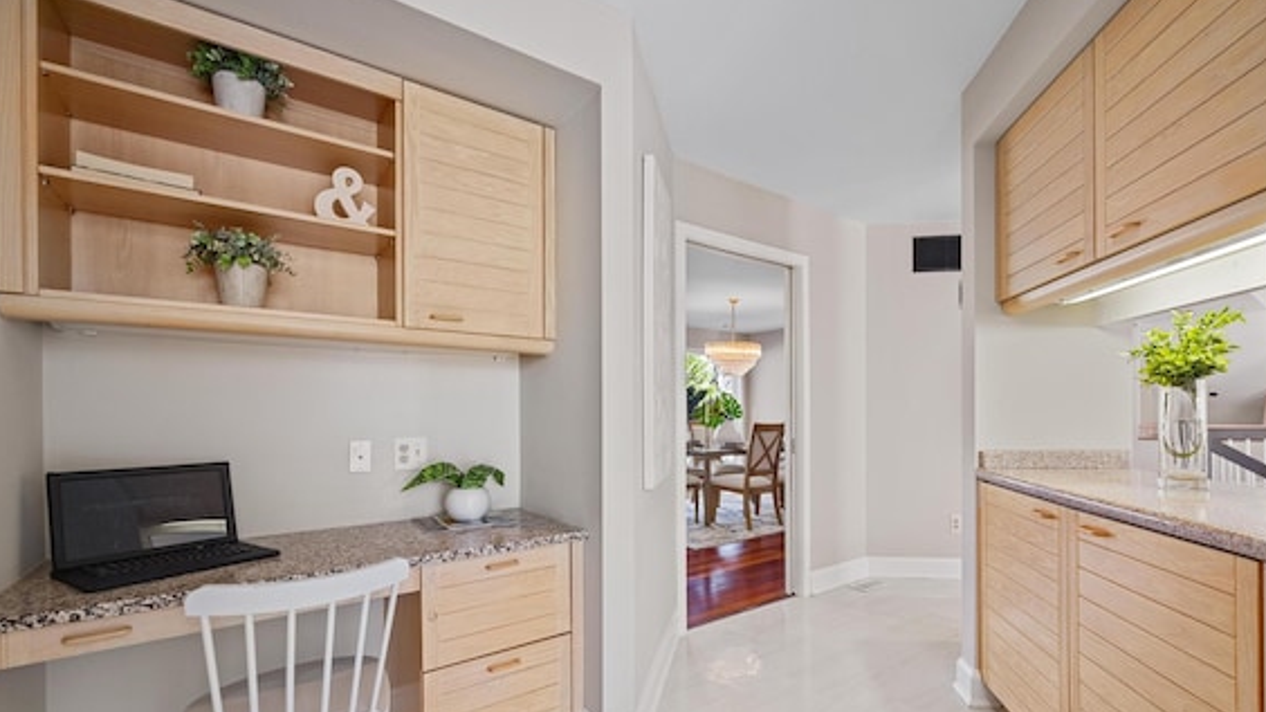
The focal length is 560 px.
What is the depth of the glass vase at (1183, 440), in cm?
168.0
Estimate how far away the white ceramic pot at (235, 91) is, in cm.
153.6
